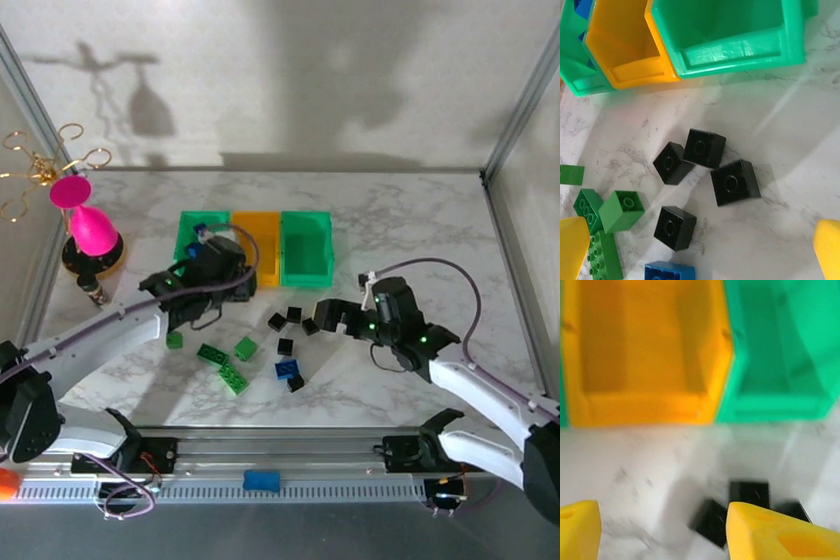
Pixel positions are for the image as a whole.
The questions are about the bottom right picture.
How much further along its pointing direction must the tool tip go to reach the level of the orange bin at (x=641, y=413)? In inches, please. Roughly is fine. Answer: About 5 in.
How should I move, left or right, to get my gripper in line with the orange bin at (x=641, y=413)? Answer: Left.
